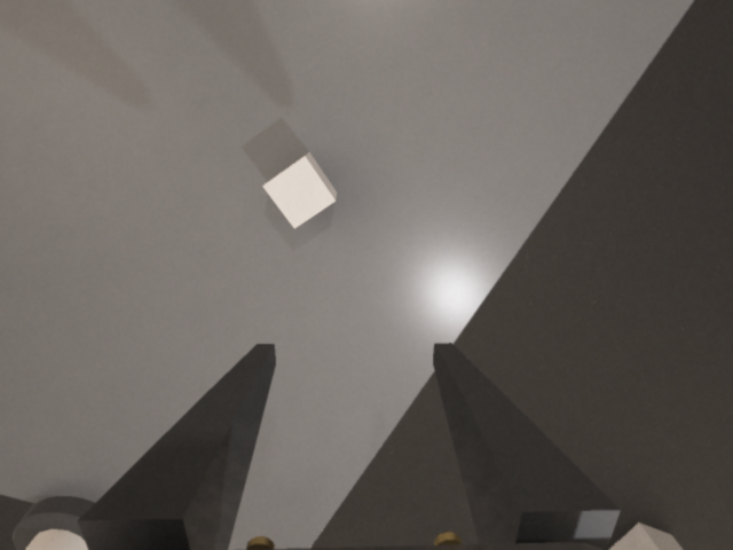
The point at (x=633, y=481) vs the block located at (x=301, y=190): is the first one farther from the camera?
yes
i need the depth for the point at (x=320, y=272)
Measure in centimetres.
Depth: 29.9 cm.
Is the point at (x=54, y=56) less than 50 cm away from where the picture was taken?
yes
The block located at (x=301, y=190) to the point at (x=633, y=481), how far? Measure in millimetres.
About 2021 mm apart.
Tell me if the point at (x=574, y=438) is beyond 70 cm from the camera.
yes
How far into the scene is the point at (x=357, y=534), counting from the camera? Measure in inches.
64.2 in, roughly.
